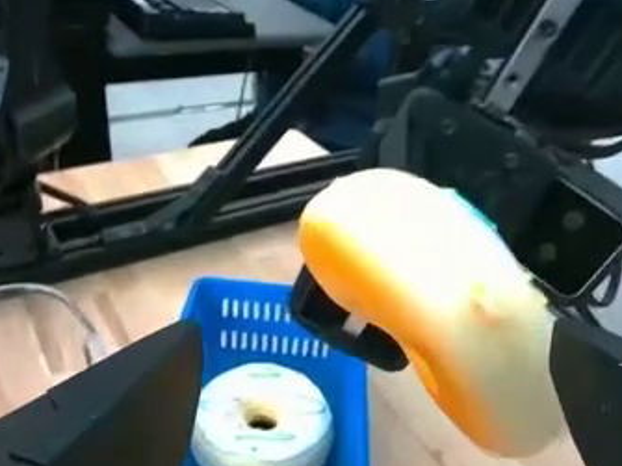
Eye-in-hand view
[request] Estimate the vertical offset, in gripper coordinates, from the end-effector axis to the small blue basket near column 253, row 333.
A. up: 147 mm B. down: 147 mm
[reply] B
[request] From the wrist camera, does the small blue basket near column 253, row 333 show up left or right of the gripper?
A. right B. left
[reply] B
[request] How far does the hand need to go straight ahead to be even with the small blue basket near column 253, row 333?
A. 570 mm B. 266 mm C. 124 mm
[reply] B
